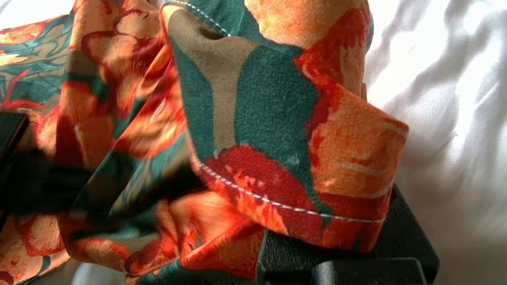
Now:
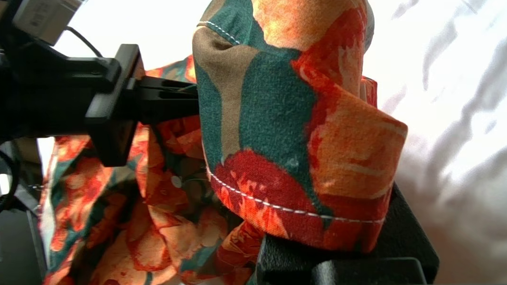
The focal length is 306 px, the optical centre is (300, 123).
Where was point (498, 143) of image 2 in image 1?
[417, 68]
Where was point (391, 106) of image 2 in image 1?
hidden
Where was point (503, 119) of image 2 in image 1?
[422, 41]
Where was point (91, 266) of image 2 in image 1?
out of view
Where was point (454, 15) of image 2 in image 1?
out of view
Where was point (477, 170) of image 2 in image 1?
[396, 99]
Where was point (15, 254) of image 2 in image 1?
out of view
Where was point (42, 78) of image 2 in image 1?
out of view
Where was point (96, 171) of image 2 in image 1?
out of view
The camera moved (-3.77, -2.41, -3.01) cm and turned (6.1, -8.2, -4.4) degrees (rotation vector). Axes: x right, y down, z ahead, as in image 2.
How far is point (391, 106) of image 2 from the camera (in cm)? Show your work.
Same point in image 1: hidden, so can't triangulate
Depth ≈ 27.5 cm
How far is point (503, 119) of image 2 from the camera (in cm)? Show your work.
Same point in image 1: (422, 41)
Lens distortion: small
Without the rotation = (422, 41) rotated by (-6.1, 8.2, 4.4) degrees = (478, 82)
Shift in y = 82 − 119 = -37 px
Pixels from centre = 82 − 123 = -41 px
Depth = (focal length × move down − pixels from centre × move ahead) ÷ shift = (306 × (-2.41) − (-41) × (-3.01)) ÷ (-37) = (-737.46 − 123.41) ÷ (-37) = -860.87 ÷ (-37) = 23.3 cm
